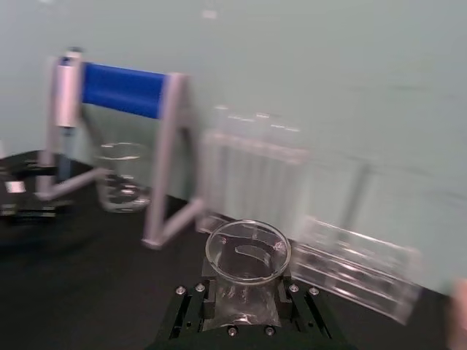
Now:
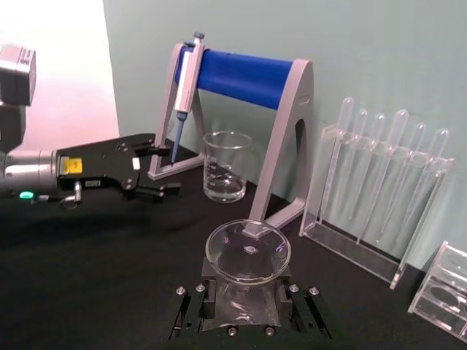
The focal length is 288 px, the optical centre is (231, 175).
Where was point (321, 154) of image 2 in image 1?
[207, 156]
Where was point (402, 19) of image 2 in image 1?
[256, 39]
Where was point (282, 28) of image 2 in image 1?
[160, 42]
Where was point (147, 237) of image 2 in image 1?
[42, 262]
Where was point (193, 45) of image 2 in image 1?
[69, 58]
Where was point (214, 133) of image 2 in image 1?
[105, 146]
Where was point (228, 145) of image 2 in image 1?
[123, 156]
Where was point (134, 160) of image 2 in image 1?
[10, 183]
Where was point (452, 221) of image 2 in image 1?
[314, 198]
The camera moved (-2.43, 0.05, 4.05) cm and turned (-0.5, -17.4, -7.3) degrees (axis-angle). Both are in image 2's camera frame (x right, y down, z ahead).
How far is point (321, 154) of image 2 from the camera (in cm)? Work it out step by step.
Same point in image 1: (207, 156)
Lens distortion: small
Without the rotation = (207, 156) rotated by (0.5, 17.4, 7.3) degrees = (298, 156)
Disparity in x = 298 − 321 = -23 px
Pixels from centre = 298 − 231 = 67 px
Depth = (focal length × move right − pixels from centre × move ahead) / disparity = (288 × (-2.43) − 67 × 4.05) / (-23) = (-699.84 − 271.35) / (-23) = -971.19 / (-23) = 42.2 cm
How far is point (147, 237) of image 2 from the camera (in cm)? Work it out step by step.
Same point in image 1: (42, 262)
Lens distortion: small
Without the rotation = (42, 262) rotated by (0.5, 17.4, 7.3) degrees = (142, 232)
Disparity in x = 142 − 147 = -5 px, too small to triangulate
Estimated depth ≈ 44.7 cm
